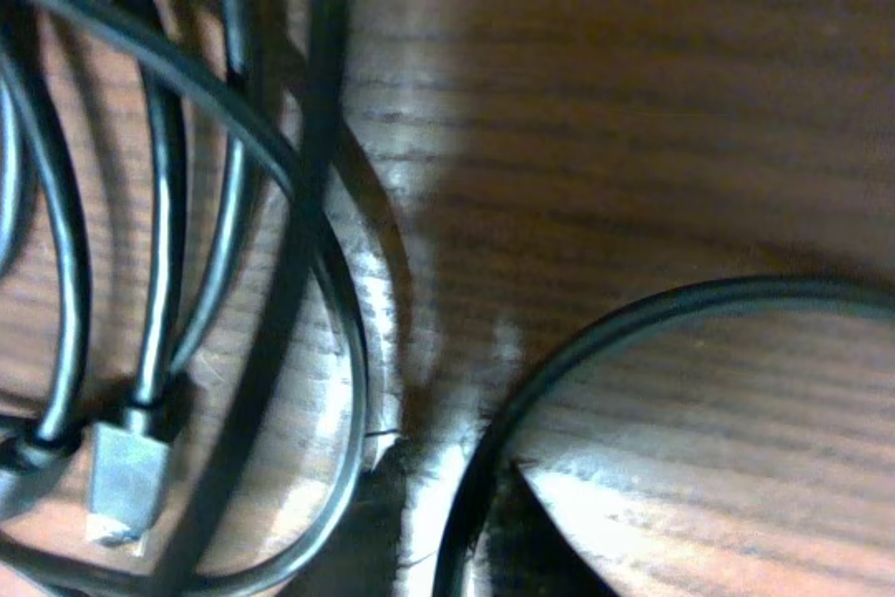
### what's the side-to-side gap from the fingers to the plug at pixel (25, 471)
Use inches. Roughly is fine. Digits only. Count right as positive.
-3

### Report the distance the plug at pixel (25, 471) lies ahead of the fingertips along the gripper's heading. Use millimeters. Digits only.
7

